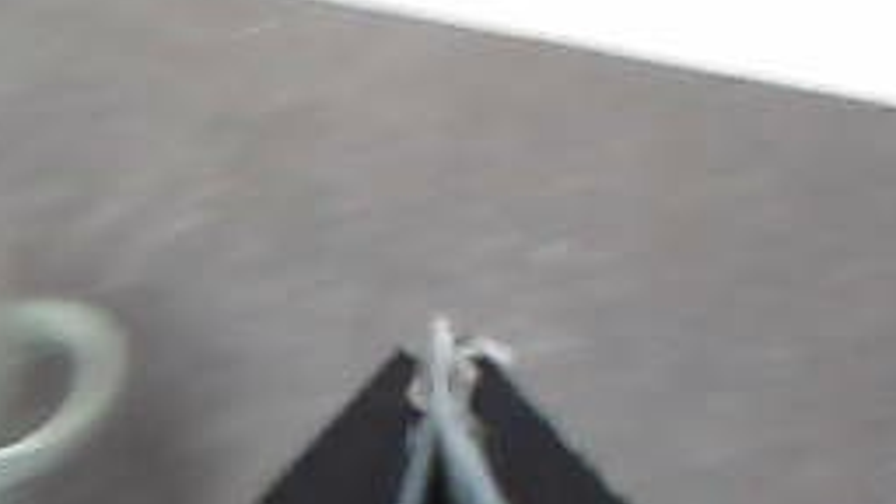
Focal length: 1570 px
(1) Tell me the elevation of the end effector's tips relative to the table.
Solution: approx. 34.6 centimeters
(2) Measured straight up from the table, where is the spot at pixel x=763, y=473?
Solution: approx. 0.0 centimeters
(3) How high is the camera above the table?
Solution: approx. 43.8 centimeters
